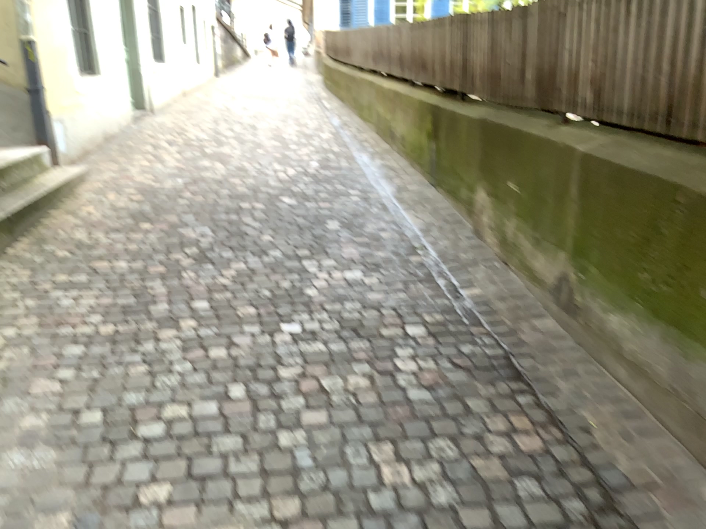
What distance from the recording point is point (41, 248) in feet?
12.3

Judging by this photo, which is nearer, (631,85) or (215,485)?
(215,485)

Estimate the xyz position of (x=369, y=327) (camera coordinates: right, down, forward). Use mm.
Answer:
(109, 306, 2855)

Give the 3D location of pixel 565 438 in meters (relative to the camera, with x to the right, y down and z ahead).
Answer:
(0.78, 0.62, 2.11)

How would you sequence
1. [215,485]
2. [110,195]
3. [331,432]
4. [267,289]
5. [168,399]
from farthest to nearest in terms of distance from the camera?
[110,195], [267,289], [168,399], [331,432], [215,485]

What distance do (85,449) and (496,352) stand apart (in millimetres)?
1714

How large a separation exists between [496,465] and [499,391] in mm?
453

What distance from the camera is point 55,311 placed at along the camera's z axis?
117 inches

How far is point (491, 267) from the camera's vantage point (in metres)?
3.56

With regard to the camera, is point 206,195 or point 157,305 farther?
point 206,195

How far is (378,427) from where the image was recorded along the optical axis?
215cm

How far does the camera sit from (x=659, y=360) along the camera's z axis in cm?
210

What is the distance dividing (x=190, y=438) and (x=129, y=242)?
2149 mm

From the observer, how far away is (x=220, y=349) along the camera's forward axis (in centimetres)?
262

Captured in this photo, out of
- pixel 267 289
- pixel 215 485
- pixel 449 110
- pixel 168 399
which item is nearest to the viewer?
pixel 215 485

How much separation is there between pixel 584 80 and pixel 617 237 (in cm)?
87

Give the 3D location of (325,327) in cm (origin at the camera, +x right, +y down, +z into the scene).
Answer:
(-10, 30, 284)

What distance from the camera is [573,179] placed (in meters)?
2.62

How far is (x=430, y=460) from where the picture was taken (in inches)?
78.5

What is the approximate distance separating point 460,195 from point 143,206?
2.48m

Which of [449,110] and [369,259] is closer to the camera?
[369,259]

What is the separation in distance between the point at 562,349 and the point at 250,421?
142cm

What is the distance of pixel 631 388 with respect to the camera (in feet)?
7.56
